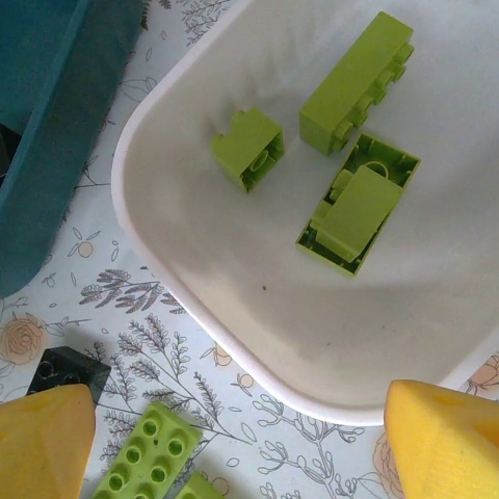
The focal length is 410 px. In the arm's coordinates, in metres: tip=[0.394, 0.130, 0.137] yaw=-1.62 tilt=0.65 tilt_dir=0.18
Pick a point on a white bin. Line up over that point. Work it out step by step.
White bin: pixel (211, 301)
Going straight down, the gripper lands at: (264, 375)
Offset right in the image ≈ -0.022 m
Offset up in the image ≈ 0.028 m
Image right, in the arm's axes = (cos(yaw), sin(yaw)) = (cos(-1.62), sin(-1.62)) = (-0.049, -0.999)
Image up, in the arm's axes = (-sin(yaw), cos(yaw)) = (0.999, -0.049)
Move = offset right × image right + offset up × image up = -0.022 × (-0.049, -0.999) + 0.028 × (0.999, -0.049) = (0.029, 0.021) m
New position = tip + move = (0.394, 0.130) + (0.029, 0.021) = (0.423, 0.151) m
Length of the move = √(0.029² + 0.021²) = 0.036 m
Lined up already (within 0.02 m)? 0.036 ≥ 0.02, so no
